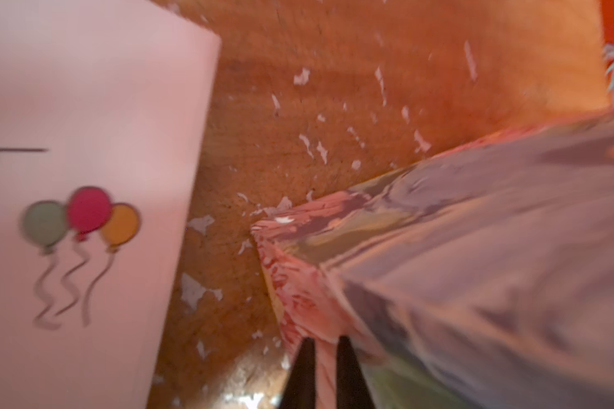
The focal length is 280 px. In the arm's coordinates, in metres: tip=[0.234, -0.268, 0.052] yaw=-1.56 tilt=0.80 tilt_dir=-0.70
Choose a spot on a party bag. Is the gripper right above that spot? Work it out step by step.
Party bag: pixel (48, 167)
Going straight down, the gripper lands at: (324, 350)
Offset right in the picture ≈ -0.075 m
Offset up in the picture ≈ 0.055 m
Picture right, in the arm's axes = (cos(yaw), sin(yaw)) = (cos(-1.56), sin(-1.56)) = (0.011, -1.000)
Picture up, in the arm's axes = (-sin(yaw), cos(yaw)) = (1.000, 0.011)
Move = offset right * picture right + offset up * picture up = -0.075 * (0.011, -1.000) + 0.055 * (1.000, 0.011) = (0.054, 0.076) m
New position = tip + move = (0.234, -0.268) + (0.054, 0.076) = (0.288, -0.192) m
Length of the move = sqrt(0.054^2 + 0.076^2) = 0.093 m
Lined up (within 0.02 m)? 0.093 >= 0.02, so no
